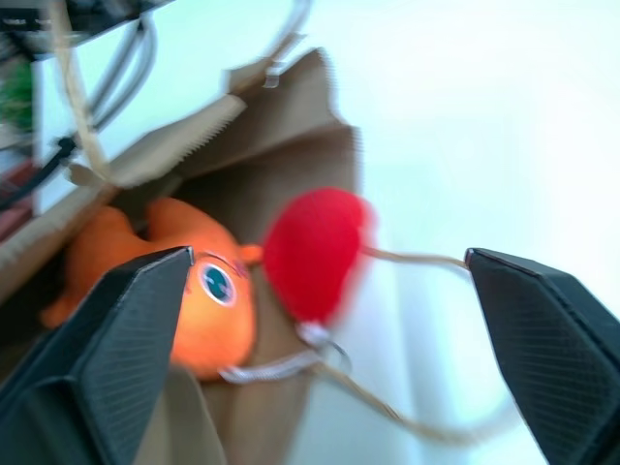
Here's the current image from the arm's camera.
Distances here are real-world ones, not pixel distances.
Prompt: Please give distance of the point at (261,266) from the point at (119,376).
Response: 15.6 cm

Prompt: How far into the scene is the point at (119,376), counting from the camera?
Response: 6.3 cm

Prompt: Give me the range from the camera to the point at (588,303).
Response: 6.7 cm

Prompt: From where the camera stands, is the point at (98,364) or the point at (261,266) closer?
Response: the point at (98,364)

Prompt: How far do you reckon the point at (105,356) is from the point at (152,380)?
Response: 2.1 cm

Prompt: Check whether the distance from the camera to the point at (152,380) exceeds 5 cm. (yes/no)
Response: yes

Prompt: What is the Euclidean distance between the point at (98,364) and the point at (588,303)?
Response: 8.2 cm

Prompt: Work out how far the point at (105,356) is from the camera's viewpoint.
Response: 5.9 cm

